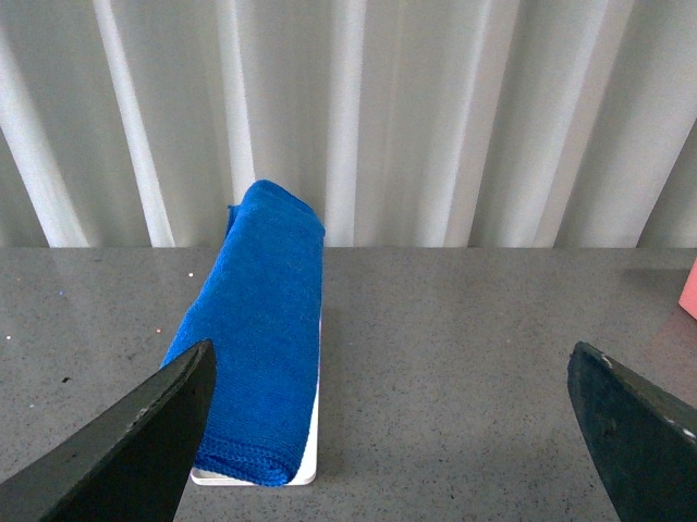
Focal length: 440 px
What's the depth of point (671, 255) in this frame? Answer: 745 mm
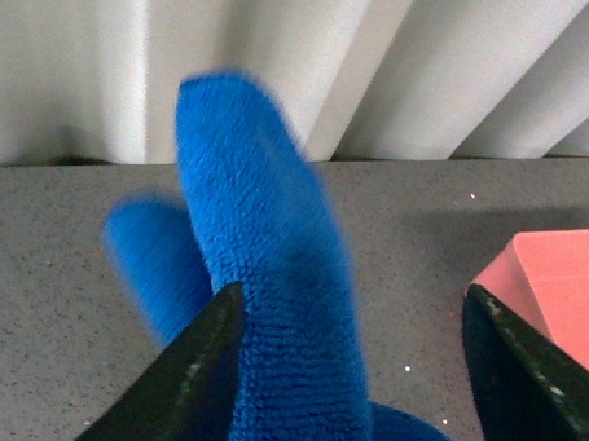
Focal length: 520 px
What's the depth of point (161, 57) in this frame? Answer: 388 mm
